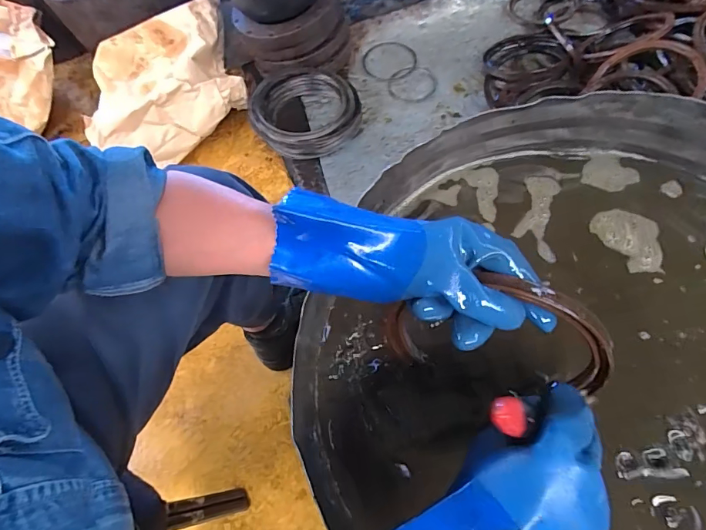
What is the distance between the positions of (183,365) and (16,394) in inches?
22.95

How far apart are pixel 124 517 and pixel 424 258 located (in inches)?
12.03

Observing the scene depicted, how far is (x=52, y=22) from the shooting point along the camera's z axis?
1.19m

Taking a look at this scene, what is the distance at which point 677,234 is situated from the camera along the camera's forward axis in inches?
19.10

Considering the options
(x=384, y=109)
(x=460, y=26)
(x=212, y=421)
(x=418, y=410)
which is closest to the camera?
(x=418, y=410)

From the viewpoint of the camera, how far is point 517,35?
1.02 metres

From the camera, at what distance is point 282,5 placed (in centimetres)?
88.4

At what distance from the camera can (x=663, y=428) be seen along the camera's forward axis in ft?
1.34

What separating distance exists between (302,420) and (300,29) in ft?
2.61

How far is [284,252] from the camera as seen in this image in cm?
32.9

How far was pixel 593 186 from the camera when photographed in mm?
523

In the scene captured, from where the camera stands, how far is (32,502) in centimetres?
20.6

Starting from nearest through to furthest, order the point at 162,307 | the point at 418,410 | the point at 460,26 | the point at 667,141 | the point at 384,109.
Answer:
the point at 162,307 → the point at 418,410 → the point at 667,141 → the point at 384,109 → the point at 460,26

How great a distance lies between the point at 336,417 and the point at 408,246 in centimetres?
22.1

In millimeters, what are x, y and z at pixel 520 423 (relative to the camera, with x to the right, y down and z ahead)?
(108, 102, 278)

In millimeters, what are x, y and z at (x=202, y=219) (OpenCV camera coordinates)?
(-117, -36, 334)

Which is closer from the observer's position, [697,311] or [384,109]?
[697,311]

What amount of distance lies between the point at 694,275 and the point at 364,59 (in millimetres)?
840

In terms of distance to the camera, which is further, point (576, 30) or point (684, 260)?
point (576, 30)

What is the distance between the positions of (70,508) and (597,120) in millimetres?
598

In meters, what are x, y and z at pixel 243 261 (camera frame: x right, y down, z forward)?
(-0.086, -0.003, 0.340)

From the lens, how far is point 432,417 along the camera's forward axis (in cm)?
43.6

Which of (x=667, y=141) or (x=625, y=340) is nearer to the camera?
(x=625, y=340)
